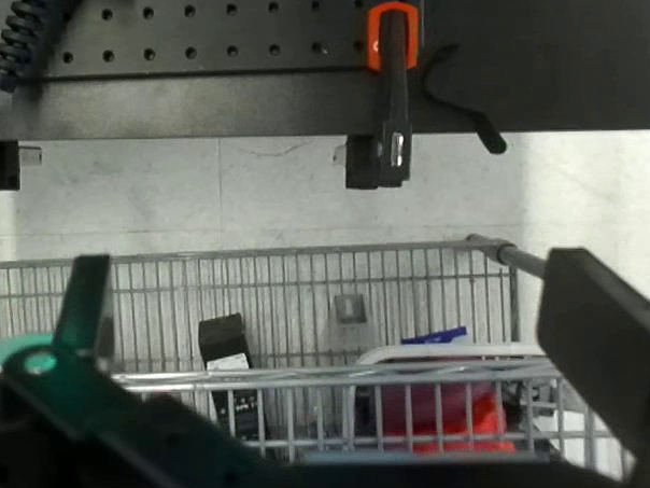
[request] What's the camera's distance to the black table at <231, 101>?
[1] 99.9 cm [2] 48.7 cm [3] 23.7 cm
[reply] [2]
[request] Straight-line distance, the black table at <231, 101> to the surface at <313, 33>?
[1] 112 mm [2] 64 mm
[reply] [2]
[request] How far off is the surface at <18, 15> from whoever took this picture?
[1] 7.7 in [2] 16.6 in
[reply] [2]
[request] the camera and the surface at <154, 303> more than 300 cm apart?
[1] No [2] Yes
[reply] [1]
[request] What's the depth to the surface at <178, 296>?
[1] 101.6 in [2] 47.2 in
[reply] [2]
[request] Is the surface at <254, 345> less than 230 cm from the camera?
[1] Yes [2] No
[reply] [1]
